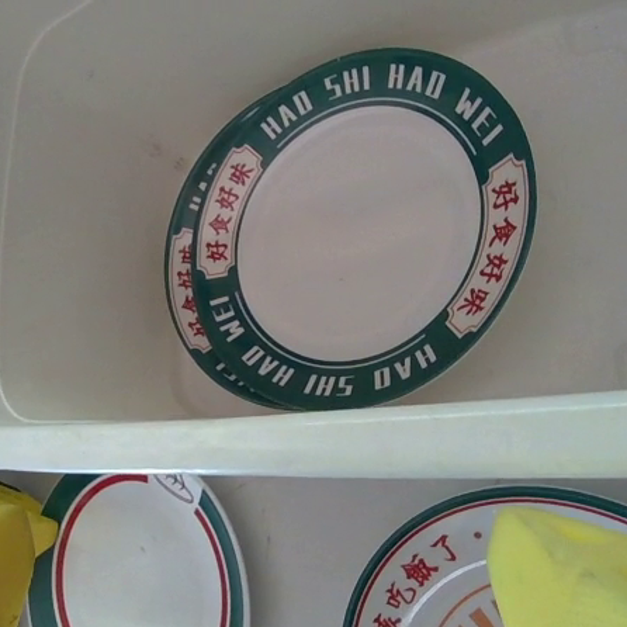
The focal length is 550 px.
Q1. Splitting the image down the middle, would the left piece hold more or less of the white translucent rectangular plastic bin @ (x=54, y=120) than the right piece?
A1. more

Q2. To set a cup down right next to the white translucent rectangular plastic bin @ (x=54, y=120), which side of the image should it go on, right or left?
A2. left

